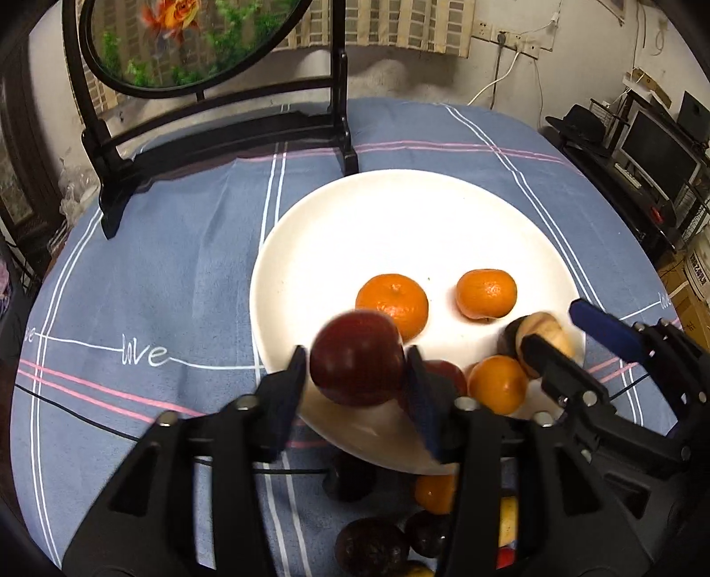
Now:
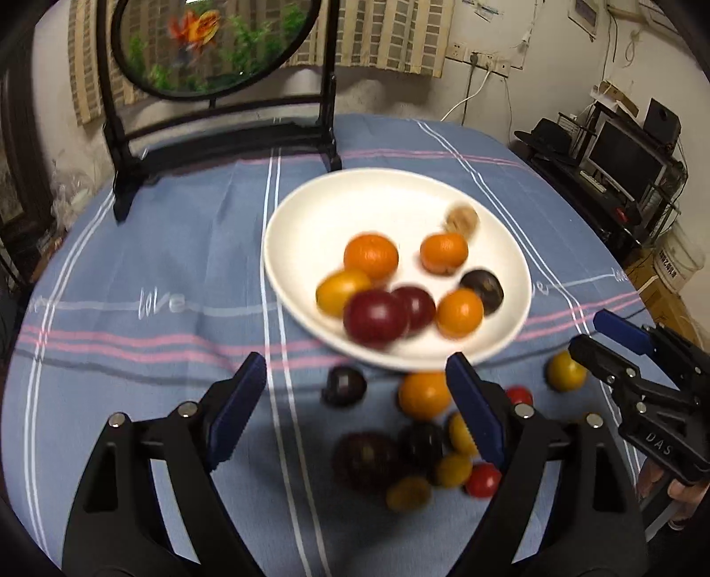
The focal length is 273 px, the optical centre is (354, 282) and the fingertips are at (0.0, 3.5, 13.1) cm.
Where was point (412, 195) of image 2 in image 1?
[445, 204]
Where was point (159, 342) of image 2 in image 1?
[141, 400]
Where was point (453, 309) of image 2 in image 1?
[493, 384]
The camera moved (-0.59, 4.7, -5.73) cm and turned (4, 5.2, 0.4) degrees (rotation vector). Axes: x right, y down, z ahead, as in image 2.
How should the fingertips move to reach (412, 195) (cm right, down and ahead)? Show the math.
Match in image 1: (445, 204)
Lens distortion: small
Without the rotation = (445, 204) rotated by (-4, -5.2, -0.4) degrees = (416, 225)
Disparity in y = 225 - 195 = 30 px
Pixels from centre = 225 - 282 = -57 px
Depth = (focal length * move down - pixels from centre * move ahead) / disparity = (273 * 4.7 - (-57) * (-5.73)) / 30 = (1283.1 - 326.61) / 30 = 956.49 / 30 = 31.9 cm
Right of the camera ≈ 7.1 cm
Down from the camera ≈ -10.6 cm
From the fingertips = (right, down, depth) - fingertips = (7.1, -10.6, 31.9) - (0.0, 3.5, 13.1) = (7.1, -14.1, 18.8) cm
Would the fingertips close on that exact spot? no
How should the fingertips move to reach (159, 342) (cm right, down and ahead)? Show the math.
Match in image 1: (141, 400)
Lens distortion: too large to triangulate
Depth by eye ≈ 17.8 cm
Right of the camera ≈ -16.0 cm
Down from the camera ≈ 5.0 cm
From the fingertips = (right, down, depth) - fingertips = (-16.0, 5.0, 17.8) - (0.0, 3.5, 13.1) = (-16.0, 1.5, 4.7) cm
Would the fingertips close on that exact spot? no
